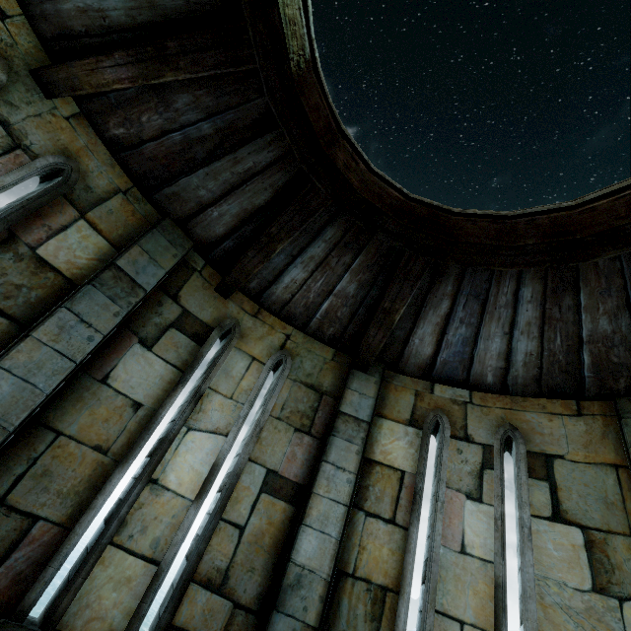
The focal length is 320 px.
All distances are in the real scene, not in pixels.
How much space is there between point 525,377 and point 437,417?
1290mm

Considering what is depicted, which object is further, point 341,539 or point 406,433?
point 406,433

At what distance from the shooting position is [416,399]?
4.86 m

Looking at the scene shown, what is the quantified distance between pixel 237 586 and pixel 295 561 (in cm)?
64

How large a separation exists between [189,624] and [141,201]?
4.78 m

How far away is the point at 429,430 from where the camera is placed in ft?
14.9

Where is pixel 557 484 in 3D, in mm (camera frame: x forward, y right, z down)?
(3693, 2833, 1979)

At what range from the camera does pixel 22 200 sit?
320 cm

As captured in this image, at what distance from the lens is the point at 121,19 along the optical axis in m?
2.70

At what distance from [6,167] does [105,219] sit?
3.03ft

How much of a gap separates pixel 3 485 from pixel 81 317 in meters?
1.61

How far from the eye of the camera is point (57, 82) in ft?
9.98

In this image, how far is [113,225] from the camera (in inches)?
152

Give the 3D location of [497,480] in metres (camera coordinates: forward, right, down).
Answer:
(3.91, 2.26, 2.05)

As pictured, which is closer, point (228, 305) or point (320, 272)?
point (320, 272)

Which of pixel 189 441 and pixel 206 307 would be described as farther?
pixel 206 307

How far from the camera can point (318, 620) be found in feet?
10.5

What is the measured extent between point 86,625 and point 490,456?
4647 millimetres

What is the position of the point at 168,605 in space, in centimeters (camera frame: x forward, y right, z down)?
(312, -146, 287)

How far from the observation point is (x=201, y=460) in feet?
12.5

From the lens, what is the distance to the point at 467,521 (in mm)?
3752
